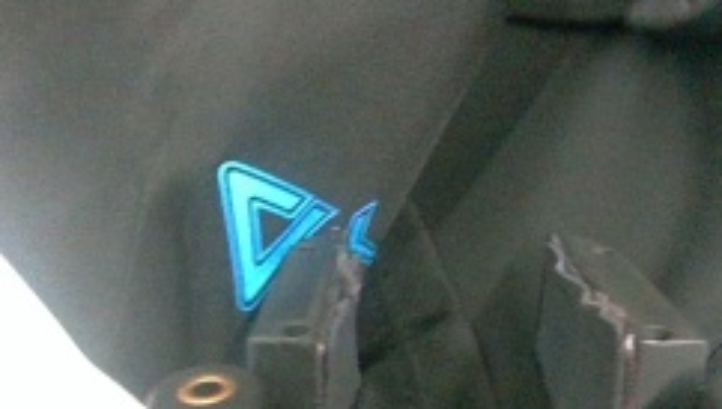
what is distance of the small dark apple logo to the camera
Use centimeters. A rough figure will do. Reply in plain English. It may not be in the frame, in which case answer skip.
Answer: skip
Estimate how far from the lens the blue triangle logo is. Use centimeters. A rough figure will do. Reply in plain English. It may not be in the frame, in which case answer skip.
Answer: The picture puts the blue triangle logo at a depth of 10 cm.
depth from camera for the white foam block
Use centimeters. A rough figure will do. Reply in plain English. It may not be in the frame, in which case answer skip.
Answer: skip
I want to know how far the spot at pixel x=317, y=114 is from the spot at pixel x=141, y=258. Use centimeters. A rough figure will do. Reply in plain English.
Answer: The direct distance between the spot at pixel x=317, y=114 and the spot at pixel x=141, y=258 works out to 4 cm.
How far is the spot at pixel x=550, y=147 from me, looking through this camera in centimeters? A rough figure will do. Reply in plain English.
Answer: The z-distance from the camera to the spot at pixel x=550, y=147 is 11 cm.
